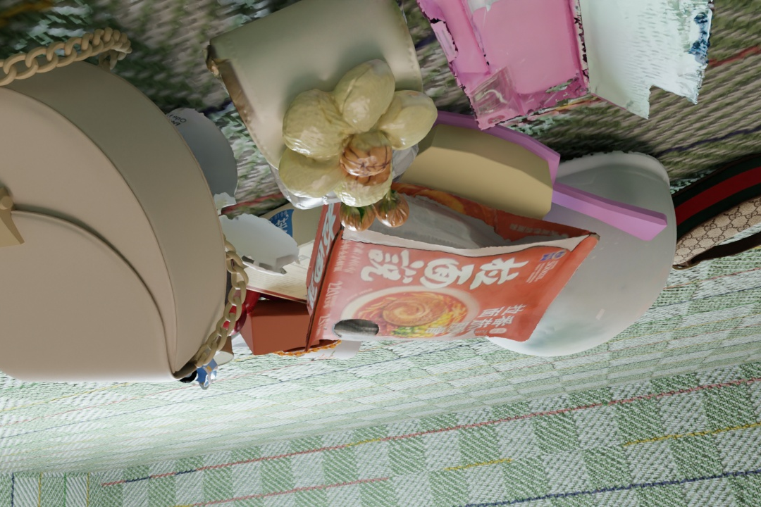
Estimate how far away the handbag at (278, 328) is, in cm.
81.9
